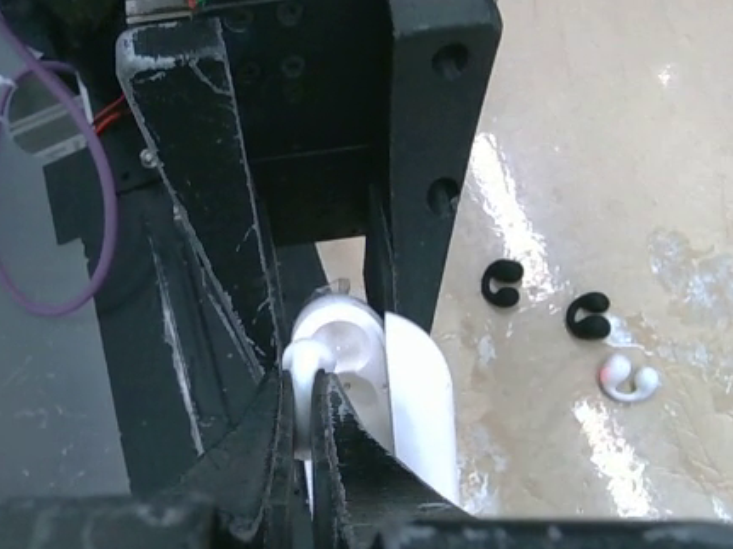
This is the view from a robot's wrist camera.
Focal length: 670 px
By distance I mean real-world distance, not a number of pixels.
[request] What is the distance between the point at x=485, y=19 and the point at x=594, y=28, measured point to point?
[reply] It comes to 34.0 cm.
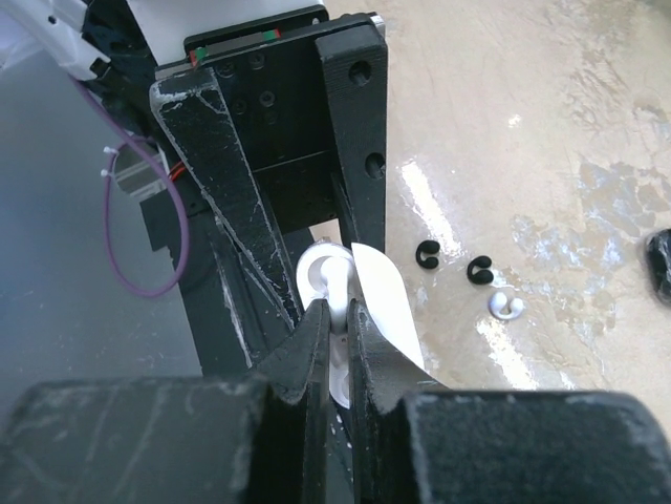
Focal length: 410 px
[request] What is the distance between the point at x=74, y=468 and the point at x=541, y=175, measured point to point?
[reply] It comes to 42.9 cm.
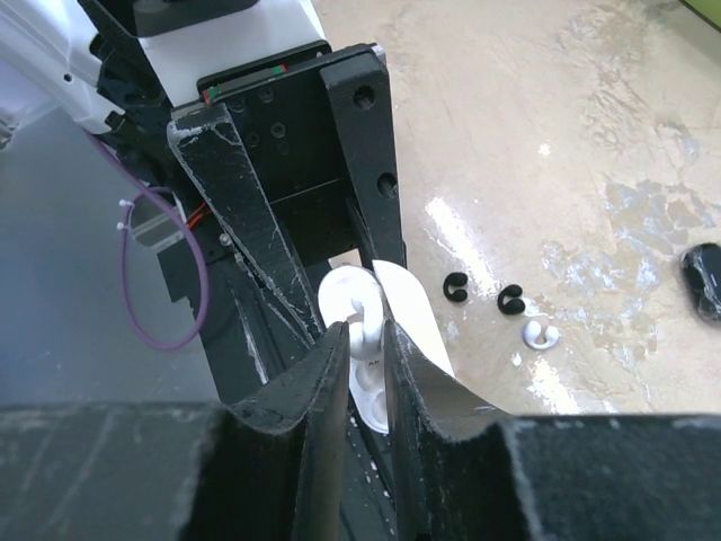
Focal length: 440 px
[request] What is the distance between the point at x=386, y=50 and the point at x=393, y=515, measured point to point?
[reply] It comes to 48.9 cm.
